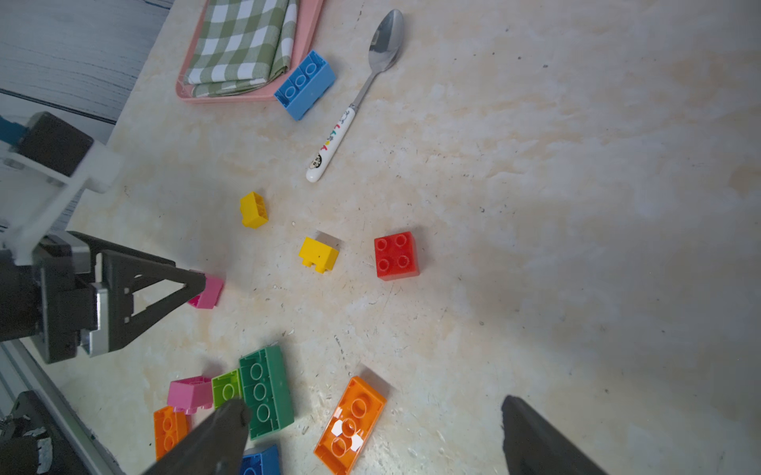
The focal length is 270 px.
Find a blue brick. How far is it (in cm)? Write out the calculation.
Pixel: (310, 80)
Endpoints: (285, 107), (326, 61)
Size in the image = √((326 − 285)² + (107 − 61)²) = 62 px
True size ≈ 6.4 cm
Distance = focal length × true size ÷ size in the image = 270 × 6.4 ÷ 62 = 27.9 cm
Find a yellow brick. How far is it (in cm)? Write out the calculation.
Pixel: (318, 254)
Endpoints: (300, 249), (334, 263)
Size in the image = √((334 − 300)² + (263 − 249)²) = 37 px
True size ≈ 3.5 cm
Distance = focal length × true size ÷ size in the image = 270 × 3.5 ÷ 37 = 25.5 cm
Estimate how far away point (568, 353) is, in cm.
17.9
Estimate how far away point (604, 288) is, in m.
0.180
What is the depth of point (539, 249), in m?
0.198
